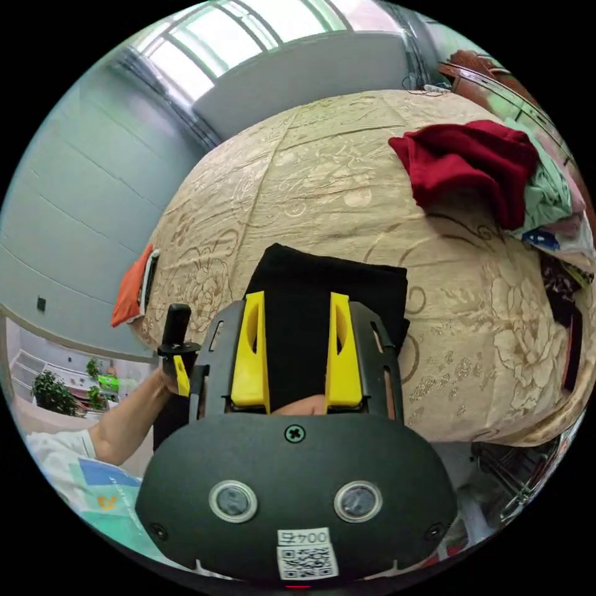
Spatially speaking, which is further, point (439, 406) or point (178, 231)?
point (178, 231)

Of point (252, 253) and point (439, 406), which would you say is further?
point (252, 253)

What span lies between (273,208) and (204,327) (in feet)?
1.653

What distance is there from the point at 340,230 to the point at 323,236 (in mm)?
53

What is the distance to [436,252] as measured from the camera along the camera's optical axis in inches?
12.96

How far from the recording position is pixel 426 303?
1.028ft

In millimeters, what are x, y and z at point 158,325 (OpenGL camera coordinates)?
(-728, -105, -711)

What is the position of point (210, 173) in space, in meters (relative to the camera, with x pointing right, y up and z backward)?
(-0.759, 1.095, -1.095)

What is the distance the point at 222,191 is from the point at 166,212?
3.408 feet

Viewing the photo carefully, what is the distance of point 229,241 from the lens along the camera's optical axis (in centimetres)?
64.3

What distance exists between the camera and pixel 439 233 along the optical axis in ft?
1.097

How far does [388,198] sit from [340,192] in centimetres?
16.1

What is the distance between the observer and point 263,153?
80.9 cm

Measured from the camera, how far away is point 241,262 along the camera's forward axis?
571mm

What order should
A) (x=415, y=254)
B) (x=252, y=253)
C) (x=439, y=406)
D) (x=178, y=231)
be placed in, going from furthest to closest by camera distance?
(x=178, y=231) → (x=252, y=253) → (x=415, y=254) → (x=439, y=406)

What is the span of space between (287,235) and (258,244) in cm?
11.1

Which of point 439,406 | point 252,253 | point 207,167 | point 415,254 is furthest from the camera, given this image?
point 207,167

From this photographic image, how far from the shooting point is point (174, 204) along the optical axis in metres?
1.244

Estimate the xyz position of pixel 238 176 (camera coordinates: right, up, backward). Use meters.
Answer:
(-0.363, 0.747, -0.819)

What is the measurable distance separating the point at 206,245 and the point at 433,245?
0.863 m

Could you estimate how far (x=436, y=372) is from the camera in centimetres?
26.0

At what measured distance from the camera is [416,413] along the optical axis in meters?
0.253

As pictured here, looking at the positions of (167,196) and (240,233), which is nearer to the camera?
(240,233)
